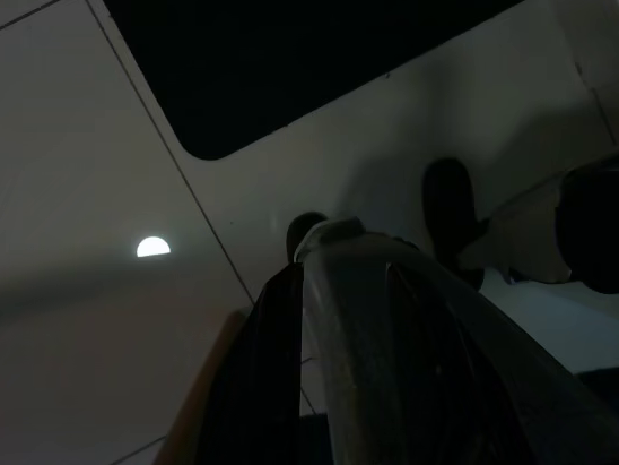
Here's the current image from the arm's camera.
Operator: Depth estimate for the spot at (x=589, y=17), please. Answer in cm. Tell me briefly.
Robot: I'd estimate 58.0 cm.
Operator: distance camera the spot at (x=172, y=92)
Answer in cm. Tell me briefly.
Robot: 60.7 cm or so.
Operator: From the viewpoint of this shot, is the spot at (x=476, y=130) under 40 cm away? Yes or no?
Robot: no
Operator: From this vantage point, how far off is the spot at (x=185, y=171), in cm? Tell me briefly.
Robot: That's 62.6 cm.
Operator: Say the depth of the spot at (x=269, y=196). Answer in cm. Tell me briefly.
Robot: Close to 63.9 cm.
Operator: How much distance separates the camera from the spot at (x=158, y=80), in cm? Tell me briefly.
Robot: The depth is 60.7 cm.
Operator: Can you measure the spot at (x=589, y=17) to the spot at (x=172, y=92), in cm? Tell me briefly.
Robot: My estimate is 54.9 cm.
